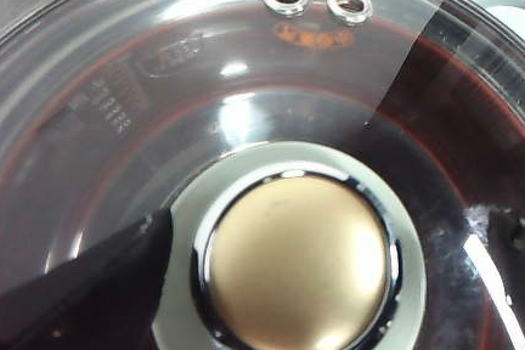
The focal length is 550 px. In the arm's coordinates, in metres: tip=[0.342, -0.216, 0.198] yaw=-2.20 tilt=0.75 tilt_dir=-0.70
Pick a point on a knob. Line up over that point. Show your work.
Knob: pixel (299, 269)
Going straight down, the gripper lands at: (331, 224)
Gap right in the picture ≈ -0.008 m
Gap up in the picture ≈ -0.012 m
Picture right, in the arm's axes = (cos(yaw), sin(yaw)) = (cos(-2.20), sin(-2.20)) = (-0.589, -0.808)
Picture up, in the arm's axes = (-sin(yaw), cos(yaw)) = (0.808, -0.589)
Move = gap right × picture right + gap up × picture up = -0.008 × (-0.589, -0.808) + (-0.012) × (0.808, -0.589) = (-0.005, 0.014) m
Goal = tip + move = (0.342, -0.216) + (-0.005, 0.014) = (0.337, -0.202) m
Distance to move = √((-0.005)² + 0.014²) = 0.015 m
Lined up before moving (within 0.02 m)? 0.015 < 0.02, so yes
